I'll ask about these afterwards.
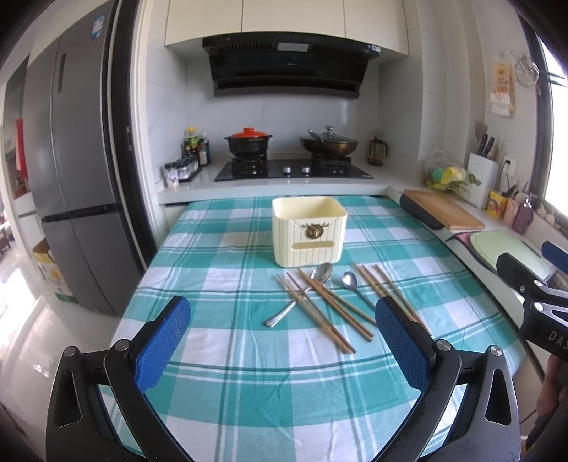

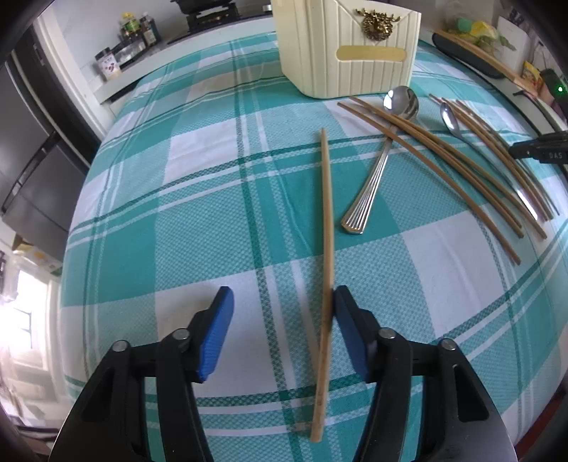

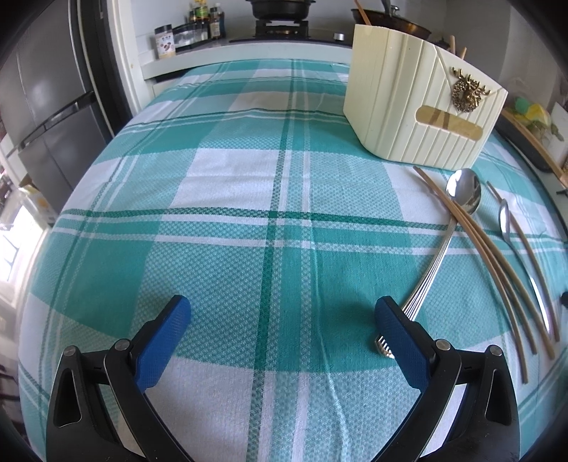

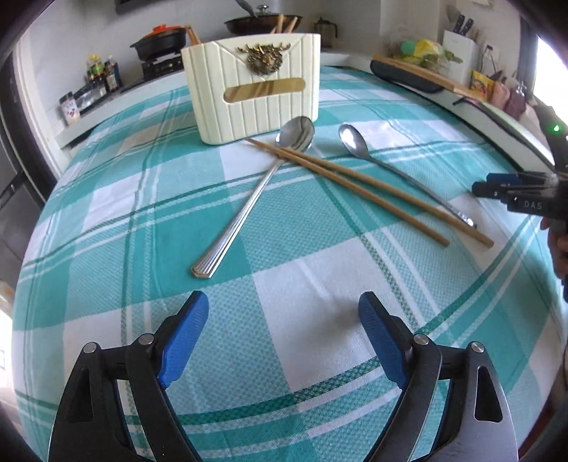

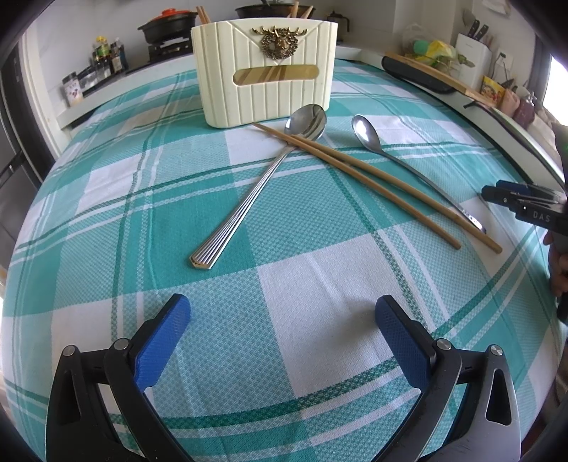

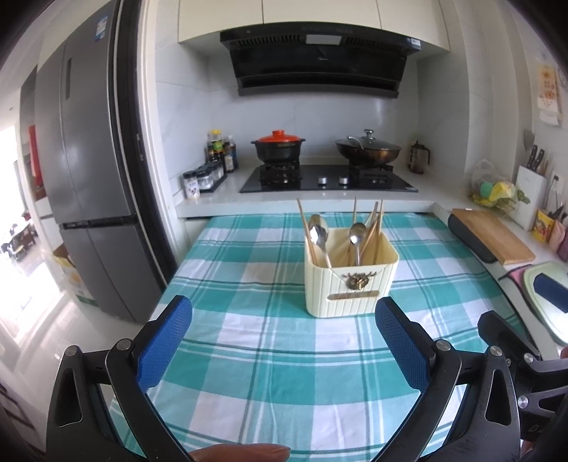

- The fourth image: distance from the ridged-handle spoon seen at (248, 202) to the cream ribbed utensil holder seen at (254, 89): 136 millimetres
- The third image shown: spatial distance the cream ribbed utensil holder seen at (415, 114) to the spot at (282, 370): 211 millimetres
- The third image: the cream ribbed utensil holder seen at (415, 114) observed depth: 142 millimetres
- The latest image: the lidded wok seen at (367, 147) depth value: 809 millimetres
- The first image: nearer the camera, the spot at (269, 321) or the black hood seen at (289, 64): the spot at (269, 321)
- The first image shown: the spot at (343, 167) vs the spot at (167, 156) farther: the spot at (343, 167)
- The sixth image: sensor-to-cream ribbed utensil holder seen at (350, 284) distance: 344 millimetres
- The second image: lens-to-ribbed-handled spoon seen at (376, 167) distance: 159 millimetres
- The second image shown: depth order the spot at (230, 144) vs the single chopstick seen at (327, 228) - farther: the spot at (230, 144)
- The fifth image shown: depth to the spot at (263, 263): 126 millimetres
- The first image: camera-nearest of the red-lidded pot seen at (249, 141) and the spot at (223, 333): the spot at (223, 333)
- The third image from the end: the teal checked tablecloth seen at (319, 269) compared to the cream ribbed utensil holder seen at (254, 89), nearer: the teal checked tablecloth
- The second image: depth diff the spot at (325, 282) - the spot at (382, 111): -61 millimetres
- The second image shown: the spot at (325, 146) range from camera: 174 millimetres
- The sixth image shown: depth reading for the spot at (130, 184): 669 millimetres
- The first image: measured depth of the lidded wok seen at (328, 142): 957 millimetres
